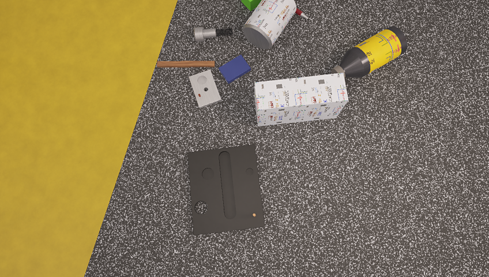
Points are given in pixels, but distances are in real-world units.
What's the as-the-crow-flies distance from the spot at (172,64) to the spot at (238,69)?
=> about 15 centimeters
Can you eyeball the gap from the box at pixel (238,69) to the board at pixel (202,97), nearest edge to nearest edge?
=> about 2 centimeters
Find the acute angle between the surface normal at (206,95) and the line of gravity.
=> about 0°
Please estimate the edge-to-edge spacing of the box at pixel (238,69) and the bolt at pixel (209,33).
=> about 5 centimeters
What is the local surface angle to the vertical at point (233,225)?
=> about 90°
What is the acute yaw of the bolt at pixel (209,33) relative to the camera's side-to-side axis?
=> about 5°
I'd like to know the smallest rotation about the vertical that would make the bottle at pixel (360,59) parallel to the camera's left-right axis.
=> about 30°
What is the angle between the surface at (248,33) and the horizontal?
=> about 90°
